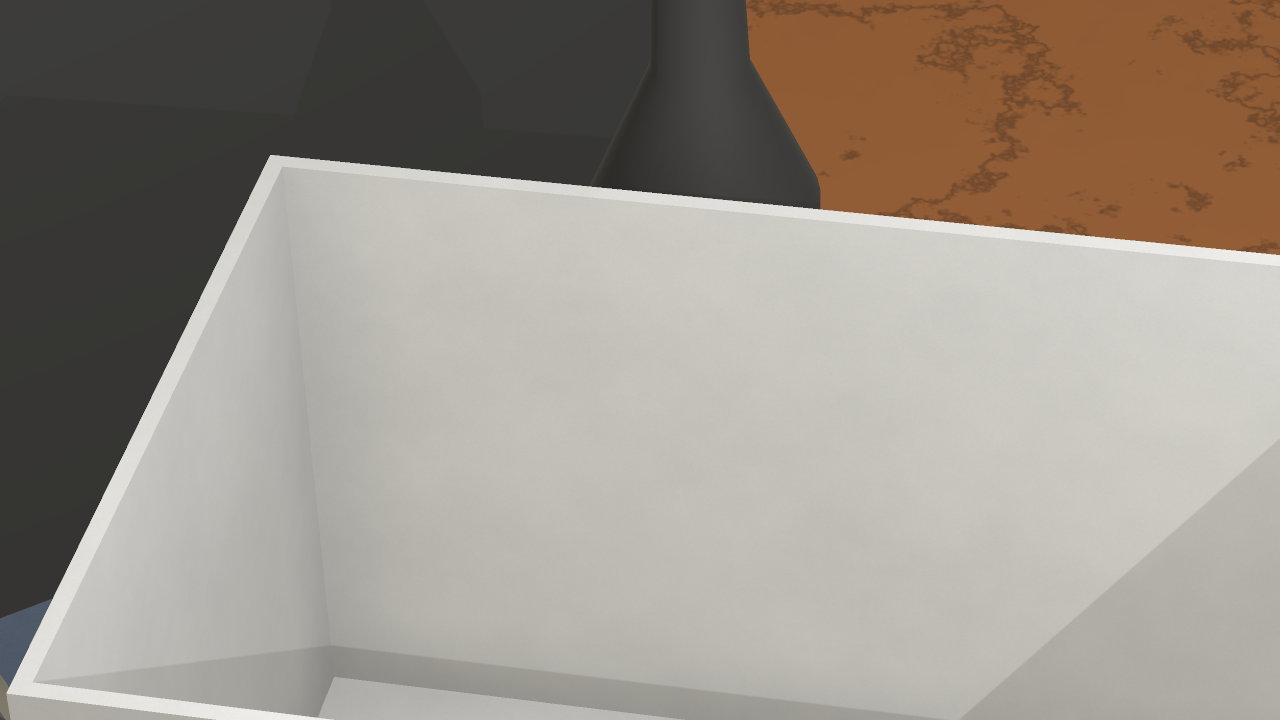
(1) Given pixel (499, 452) and pixel (149, 169), return the one farther from the camera. Reply in plain English.
Solution: Pixel (149, 169) is the farther one.
(2) Say whether pixel (345, 309) is located less than 2.5 m from the camera that shot this. Reply YES or NO.
Solution: YES
(3) Checking: how far is pixel (1027, 501) from my camera right now (metres)? Reply in plain English.
Solution: Estimated at 1.41 m.
(4) Please report the distance between the lens and pixel (541, 397). Answer in metres. Reply in plain English.
Solution: It's roughly 1.43 m from the lens.
(5) Pixel (1098, 268) is how far from the camera (metres)? Reply in plain English.
Solution: Close to 1.35 m.
